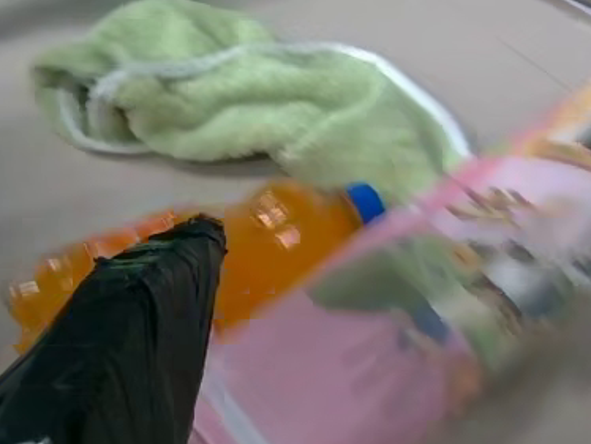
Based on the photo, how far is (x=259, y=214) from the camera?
275mm

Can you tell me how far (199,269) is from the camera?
0.304ft

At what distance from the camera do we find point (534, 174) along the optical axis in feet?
0.850

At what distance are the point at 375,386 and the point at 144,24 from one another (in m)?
0.333

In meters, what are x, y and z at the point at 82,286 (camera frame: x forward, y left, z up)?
(0.078, 0.025, -0.008)

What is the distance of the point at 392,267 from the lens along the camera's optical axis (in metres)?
0.224

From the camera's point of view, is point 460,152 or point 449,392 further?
point 460,152

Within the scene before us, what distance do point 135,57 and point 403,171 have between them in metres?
0.201

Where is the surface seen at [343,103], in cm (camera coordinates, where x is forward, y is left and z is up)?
(36.4, -2.9, 6.9)

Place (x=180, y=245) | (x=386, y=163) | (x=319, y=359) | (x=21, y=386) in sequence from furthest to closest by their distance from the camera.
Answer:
(x=386, y=163)
(x=319, y=359)
(x=180, y=245)
(x=21, y=386)

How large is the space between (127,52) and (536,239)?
30.1 centimetres

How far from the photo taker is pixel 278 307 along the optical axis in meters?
0.213

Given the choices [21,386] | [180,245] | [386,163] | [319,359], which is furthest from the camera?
[386,163]

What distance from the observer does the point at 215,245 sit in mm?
102

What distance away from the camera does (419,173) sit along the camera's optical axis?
334mm

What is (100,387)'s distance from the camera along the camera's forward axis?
0.063m

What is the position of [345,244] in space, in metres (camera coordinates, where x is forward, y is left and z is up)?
(0.266, -0.022, -0.010)

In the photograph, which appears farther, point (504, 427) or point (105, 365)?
point (504, 427)

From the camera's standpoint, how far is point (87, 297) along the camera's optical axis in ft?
0.246

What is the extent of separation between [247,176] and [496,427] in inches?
7.79

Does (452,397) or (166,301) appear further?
(452,397)

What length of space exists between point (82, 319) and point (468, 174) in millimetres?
225

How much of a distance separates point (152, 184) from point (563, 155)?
8.69 inches
